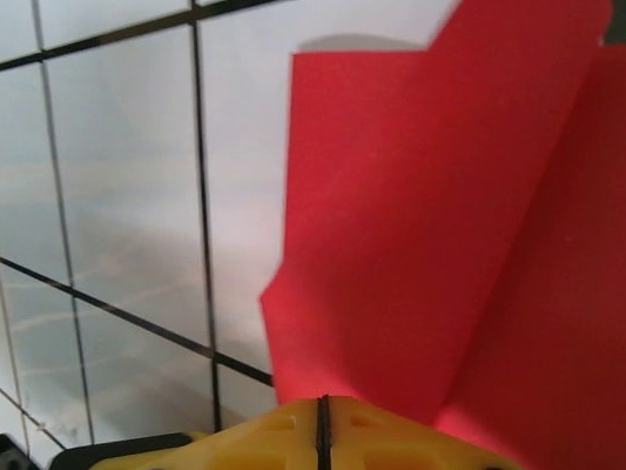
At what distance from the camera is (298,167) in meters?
0.112

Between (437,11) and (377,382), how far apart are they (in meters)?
0.076

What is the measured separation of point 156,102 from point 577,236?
121 millimetres

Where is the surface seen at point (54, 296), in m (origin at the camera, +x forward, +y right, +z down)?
(0.223, -0.125, 0.030)

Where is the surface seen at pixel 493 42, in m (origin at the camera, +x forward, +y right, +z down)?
(0.077, 0.030, -0.032)

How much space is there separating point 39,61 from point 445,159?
183 mm

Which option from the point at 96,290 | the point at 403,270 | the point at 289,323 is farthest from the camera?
the point at 96,290

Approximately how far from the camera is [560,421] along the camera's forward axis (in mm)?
82

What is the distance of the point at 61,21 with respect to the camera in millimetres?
173

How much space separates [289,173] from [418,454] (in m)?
0.070

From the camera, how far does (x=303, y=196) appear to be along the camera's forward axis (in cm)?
11.2

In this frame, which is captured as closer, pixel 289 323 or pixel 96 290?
pixel 289 323

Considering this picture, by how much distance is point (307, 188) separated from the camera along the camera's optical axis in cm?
11.1

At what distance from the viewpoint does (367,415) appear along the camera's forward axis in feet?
0.260

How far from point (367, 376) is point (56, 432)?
232mm

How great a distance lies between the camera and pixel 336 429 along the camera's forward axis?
7.3 centimetres

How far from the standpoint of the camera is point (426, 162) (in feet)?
0.282

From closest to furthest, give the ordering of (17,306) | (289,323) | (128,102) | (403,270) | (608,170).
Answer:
(608,170)
(403,270)
(289,323)
(128,102)
(17,306)

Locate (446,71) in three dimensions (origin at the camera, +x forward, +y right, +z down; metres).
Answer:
(0.082, 0.024, -0.029)

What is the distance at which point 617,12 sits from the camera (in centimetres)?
6.9

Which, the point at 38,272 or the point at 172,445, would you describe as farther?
the point at 38,272

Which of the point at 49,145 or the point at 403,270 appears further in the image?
the point at 49,145

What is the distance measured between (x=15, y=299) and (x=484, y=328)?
267 mm
